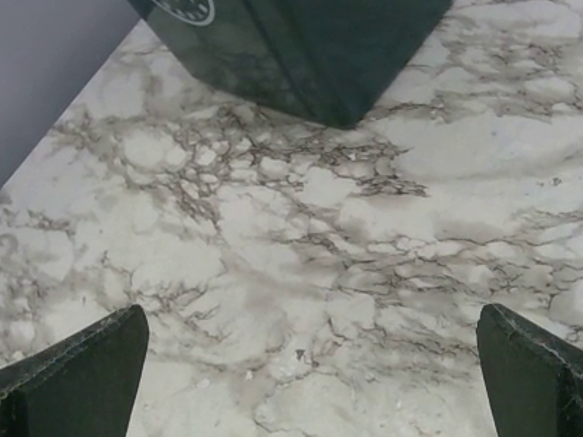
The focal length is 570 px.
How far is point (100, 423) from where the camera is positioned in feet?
0.401

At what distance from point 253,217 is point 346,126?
4.97 inches

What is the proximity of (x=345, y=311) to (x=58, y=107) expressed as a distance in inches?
23.12

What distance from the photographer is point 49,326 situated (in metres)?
0.581

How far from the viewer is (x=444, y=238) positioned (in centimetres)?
45.0

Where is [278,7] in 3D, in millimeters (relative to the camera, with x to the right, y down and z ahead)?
(-9, -158, 436)

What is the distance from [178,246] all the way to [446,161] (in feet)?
0.883

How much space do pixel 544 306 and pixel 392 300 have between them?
0.368ft

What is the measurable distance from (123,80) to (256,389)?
507 mm

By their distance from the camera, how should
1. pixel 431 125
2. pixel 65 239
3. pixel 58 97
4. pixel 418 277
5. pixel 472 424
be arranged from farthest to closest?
pixel 58 97, pixel 65 239, pixel 431 125, pixel 418 277, pixel 472 424

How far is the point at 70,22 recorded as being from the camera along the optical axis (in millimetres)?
822

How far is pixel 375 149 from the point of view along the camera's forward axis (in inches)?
20.96

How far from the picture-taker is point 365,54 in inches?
20.46

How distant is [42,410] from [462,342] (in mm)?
344

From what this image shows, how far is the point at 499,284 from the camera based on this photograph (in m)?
0.409

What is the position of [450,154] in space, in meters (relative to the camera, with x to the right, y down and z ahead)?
(0.140, -0.057, 0.494)

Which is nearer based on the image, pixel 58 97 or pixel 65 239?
pixel 65 239

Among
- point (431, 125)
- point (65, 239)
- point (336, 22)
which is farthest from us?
point (65, 239)

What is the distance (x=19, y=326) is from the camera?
60.0cm

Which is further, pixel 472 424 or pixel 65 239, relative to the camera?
pixel 65 239

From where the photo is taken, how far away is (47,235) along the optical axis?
66.5 cm

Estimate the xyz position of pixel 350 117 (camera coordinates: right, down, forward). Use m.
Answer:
(0.057, -0.096, 0.546)

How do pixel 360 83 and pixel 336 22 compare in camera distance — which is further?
pixel 360 83
